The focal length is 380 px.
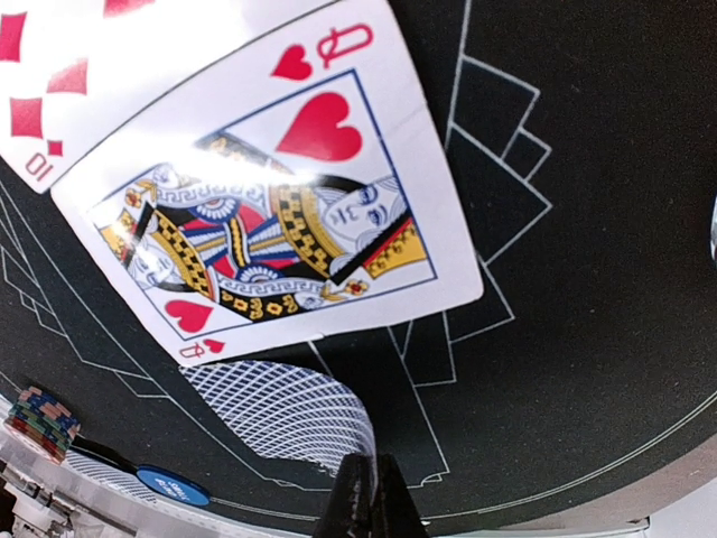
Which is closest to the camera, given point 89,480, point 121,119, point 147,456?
point 121,119

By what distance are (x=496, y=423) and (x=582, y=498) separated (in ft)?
0.41

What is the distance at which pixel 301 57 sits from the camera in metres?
0.05

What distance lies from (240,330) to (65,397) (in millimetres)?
136

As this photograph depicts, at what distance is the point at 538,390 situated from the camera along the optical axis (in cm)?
9.8

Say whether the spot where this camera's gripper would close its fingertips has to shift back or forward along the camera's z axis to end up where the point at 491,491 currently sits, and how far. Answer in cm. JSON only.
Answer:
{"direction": "forward", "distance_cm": 5.8}

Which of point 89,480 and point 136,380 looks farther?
point 89,480

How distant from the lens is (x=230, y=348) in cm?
9.4

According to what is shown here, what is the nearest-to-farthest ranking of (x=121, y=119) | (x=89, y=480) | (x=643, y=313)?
1. (x=121, y=119)
2. (x=643, y=313)
3. (x=89, y=480)

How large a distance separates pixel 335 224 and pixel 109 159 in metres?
0.05

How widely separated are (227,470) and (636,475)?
0.699ft

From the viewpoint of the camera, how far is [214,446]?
14.0 centimetres

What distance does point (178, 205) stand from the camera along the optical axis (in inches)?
2.69

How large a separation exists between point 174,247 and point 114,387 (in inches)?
3.54

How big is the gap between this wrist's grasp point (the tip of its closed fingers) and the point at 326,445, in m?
0.03

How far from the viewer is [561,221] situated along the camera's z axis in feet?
0.21

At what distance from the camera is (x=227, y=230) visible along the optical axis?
0.07 metres

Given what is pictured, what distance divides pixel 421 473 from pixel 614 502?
0.553 ft

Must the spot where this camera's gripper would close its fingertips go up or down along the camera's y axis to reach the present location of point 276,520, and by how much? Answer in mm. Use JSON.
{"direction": "down", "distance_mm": 114}

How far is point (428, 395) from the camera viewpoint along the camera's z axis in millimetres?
101

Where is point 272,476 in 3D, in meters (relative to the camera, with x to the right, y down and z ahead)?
(-0.042, 0.098, 0.155)

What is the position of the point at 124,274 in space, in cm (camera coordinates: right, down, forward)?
(-5.9, 0.2, 8.1)

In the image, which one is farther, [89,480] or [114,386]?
[89,480]

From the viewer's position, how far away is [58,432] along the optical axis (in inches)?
5.53

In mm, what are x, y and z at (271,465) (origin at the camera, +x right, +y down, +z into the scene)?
(-39, 86, 145)

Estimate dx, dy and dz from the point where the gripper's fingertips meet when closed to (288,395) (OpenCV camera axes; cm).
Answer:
(-2.3, -1.9, 0.9)

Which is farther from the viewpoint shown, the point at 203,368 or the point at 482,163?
the point at 203,368
